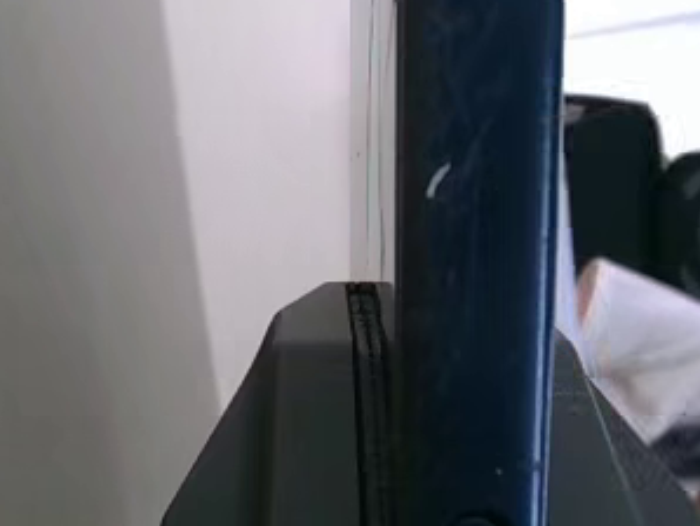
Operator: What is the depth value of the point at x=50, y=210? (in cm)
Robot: Looks like 12.4cm.
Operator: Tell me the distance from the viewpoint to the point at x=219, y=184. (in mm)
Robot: Somewhere near 177mm.
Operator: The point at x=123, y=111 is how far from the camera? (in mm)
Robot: The camera is 145mm from the point at x=123, y=111.
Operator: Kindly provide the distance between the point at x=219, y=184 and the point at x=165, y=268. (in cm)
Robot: Around 2.9cm, point to point.
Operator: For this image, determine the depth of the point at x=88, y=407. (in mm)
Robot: Maybe 128mm.
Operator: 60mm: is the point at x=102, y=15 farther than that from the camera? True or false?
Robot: True.
